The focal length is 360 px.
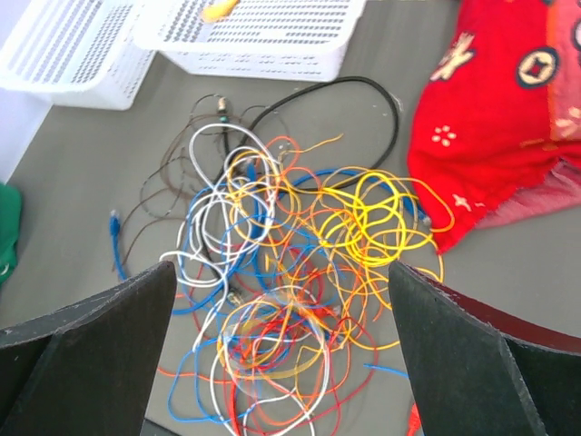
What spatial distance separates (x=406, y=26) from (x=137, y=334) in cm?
60.4

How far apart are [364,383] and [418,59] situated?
45.4 cm

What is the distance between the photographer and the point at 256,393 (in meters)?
0.415

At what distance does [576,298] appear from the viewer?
369 mm

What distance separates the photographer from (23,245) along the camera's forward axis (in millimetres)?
594

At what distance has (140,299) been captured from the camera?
112 millimetres

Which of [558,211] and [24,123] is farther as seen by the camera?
[24,123]

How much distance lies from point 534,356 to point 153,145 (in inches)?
24.35

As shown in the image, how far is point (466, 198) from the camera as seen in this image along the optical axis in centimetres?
40.9

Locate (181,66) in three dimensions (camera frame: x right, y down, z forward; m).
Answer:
(-0.188, -0.265, 0.608)

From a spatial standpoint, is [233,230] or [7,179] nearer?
[233,230]

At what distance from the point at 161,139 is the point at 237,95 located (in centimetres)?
14.8

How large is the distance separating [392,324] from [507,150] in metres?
0.233

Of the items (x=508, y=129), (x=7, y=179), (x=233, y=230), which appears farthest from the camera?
(x=7, y=179)

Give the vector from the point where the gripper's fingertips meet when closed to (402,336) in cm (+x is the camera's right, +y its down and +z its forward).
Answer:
(4.5, 2.3, -1.8)

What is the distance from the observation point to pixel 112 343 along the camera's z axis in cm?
9.4

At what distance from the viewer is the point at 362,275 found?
0.432 metres

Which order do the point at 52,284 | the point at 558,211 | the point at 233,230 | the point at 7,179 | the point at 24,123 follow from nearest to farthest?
the point at 558,211
the point at 233,230
the point at 52,284
the point at 7,179
the point at 24,123

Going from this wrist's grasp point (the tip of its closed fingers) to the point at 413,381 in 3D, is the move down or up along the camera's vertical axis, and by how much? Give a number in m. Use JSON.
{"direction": "down", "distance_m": 0.034}

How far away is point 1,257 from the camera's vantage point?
564mm

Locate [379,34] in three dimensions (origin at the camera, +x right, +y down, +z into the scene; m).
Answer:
(0.142, -0.295, 0.560)

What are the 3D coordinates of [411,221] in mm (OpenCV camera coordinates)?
(151, 0, 441)

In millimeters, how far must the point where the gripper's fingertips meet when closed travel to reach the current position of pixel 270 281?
314

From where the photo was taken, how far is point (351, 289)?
16.94 inches

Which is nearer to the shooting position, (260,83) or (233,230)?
(233,230)

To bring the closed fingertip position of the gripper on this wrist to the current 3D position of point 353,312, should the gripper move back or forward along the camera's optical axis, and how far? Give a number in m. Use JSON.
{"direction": "forward", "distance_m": 0.272}

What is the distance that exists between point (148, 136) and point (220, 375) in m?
0.408
